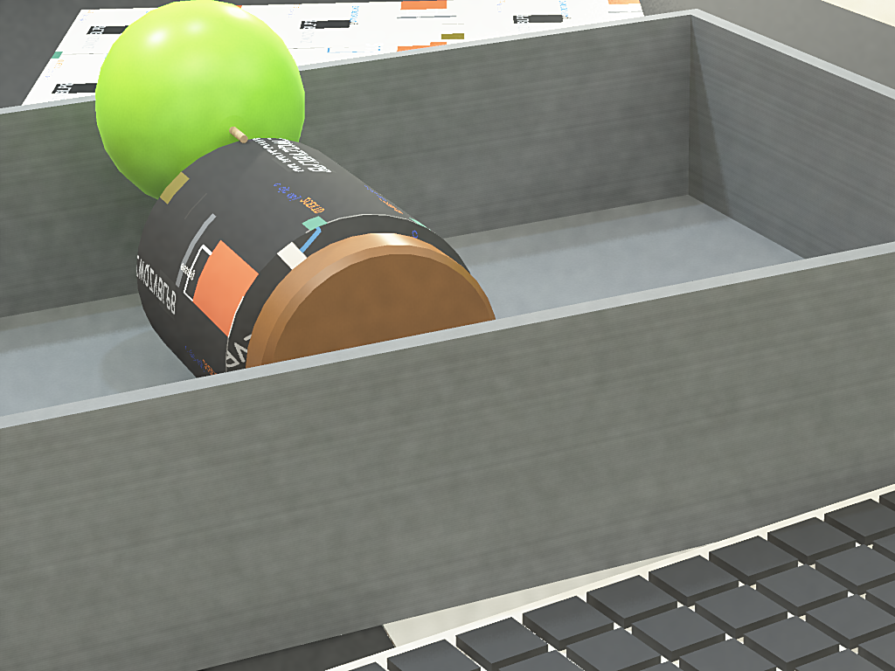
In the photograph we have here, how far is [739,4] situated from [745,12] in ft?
0.056

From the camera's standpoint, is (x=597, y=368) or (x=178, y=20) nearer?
(x=597, y=368)

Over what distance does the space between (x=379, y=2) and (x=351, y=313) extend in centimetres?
61.4

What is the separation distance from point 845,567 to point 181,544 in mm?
166

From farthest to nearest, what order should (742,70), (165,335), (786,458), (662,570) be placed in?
(742,70) → (165,335) → (786,458) → (662,570)

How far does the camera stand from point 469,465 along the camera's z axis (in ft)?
1.881

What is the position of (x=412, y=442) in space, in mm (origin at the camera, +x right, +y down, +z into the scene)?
(-9, 27, 564)

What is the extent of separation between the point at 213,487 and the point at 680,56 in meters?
0.375

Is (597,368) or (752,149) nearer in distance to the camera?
(597,368)

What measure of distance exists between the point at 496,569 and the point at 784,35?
591 mm

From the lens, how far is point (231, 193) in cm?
66.3

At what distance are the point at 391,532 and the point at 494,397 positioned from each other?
0.141ft

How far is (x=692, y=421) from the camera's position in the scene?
59.9 centimetres

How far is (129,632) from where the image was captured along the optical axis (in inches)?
21.58

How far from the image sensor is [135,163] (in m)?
0.710

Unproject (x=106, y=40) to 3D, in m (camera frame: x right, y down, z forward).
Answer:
(-0.173, -0.150, 1.143)

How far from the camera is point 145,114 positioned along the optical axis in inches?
27.52

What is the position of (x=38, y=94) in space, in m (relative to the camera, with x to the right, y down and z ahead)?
(-0.191, -0.112, 1.053)

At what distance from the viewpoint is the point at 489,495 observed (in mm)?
579

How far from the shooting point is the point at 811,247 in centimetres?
80.6

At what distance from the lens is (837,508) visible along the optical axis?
602mm

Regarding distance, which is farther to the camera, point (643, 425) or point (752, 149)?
point (752, 149)

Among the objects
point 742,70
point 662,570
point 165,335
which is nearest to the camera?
point 662,570
